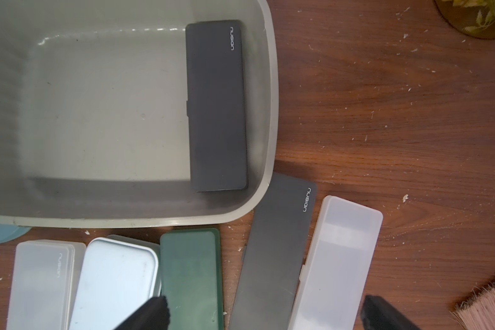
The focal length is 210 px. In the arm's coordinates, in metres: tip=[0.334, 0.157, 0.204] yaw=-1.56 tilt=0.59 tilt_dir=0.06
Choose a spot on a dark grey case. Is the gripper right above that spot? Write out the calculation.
Dark grey case: pixel (275, 248)
Going straight down, the gripper lands at: (259, 252)
Gap right in the picture ≈ 0.019 m
Gap up in the picture ≈ 0.004 m
Picture right, in the arm's axes = (cos(yaw), sin(yaw)) = (cos(-1.56), sin(-1.56)) = (0.011, -1.000)
Picture up, in the arm's axes = (-sin(yaw), cos(yaw)) = (1.000, 0.011)
Move = gap right × picture right + gap up × picture up = 0.019 × (0.011, -1.000) + 0.004 × (1.000, 0.011) = (0.004, -0.019) m
Goal = tip + move = (0.334, 0.157) + (0.004, -0.019) = (0.338, 0.138) m
Distance to move = √(0.004² + (-0.019)²) = 0.019 m
Lined up (within 0.02 m)? 0.019 < 0.02, so yes
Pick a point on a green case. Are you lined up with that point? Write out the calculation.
Green case: pixel (191, 254)
Going straight down, the gripper lands at: (259, 252)
Gap right in the picture ≈ -0.082 m
Gap up in the picture ≈ -0.003 m
Picture right, in the arm's axes = (cos(yaw), sin(yaw)) = (cos(-1.56), sin(-1.56)) = (0.011, -1.000)
Picture up, in the arm's axes = (-sin(yaw), cos(yaw)) = (1.000, 0.011)
Move = gap right × picture right + gap up × picture up = -0.082 × (0.011, -1.000) + (-0.003) × (1.000, 0.011) = (-0.004, 0.082) m
Goal = tip + move = (0.334, 0.157) + (-0.004, 0.082) = (0.330, 0.239) m
Distance to move = √((-0.004)² + 0.082²) = 0.082 m
Lined up (within 0.02 m)? 0.082 ≥ 0.02, so no
